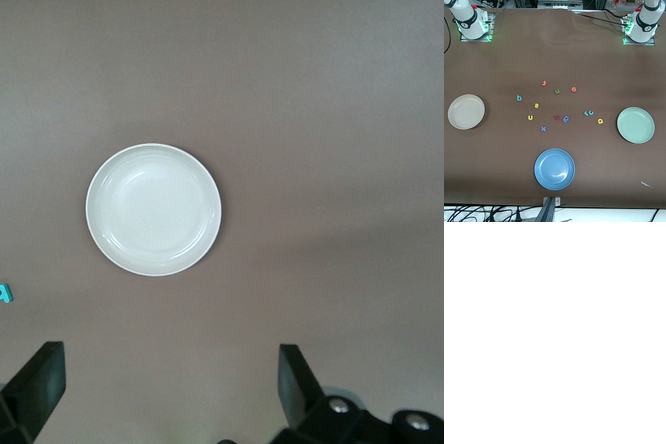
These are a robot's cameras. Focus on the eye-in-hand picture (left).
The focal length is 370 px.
hand-frame displacement to the beige plate at (155,209) (mm; count right and up and forward as positive) = -53, +30, +397
